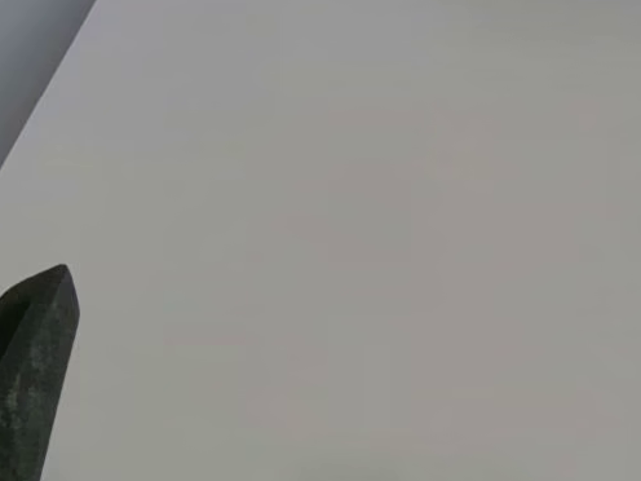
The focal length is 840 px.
Measured from the camera, point 493,423 is 0.278 m away.
Measured from the camera, point 575,295 is 0.311 m away.
The estimated depth of point 521,480 from the camera is 0.262 m.
Point 365,411 sits 0.289 m from the camera.
Measured from the camera, point 303,91 sits behind point 375,281 by 0.096 m.
The distance of point 303,91 from point 521,480 is about 0.235 m.
